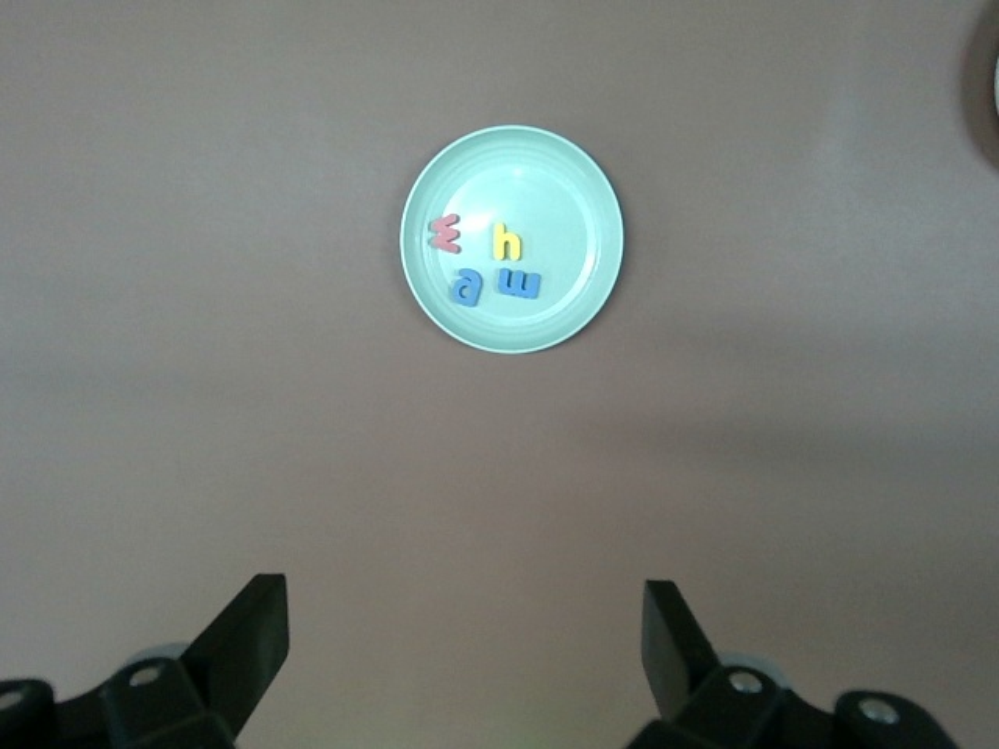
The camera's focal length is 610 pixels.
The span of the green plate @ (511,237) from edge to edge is 199 millimeters.
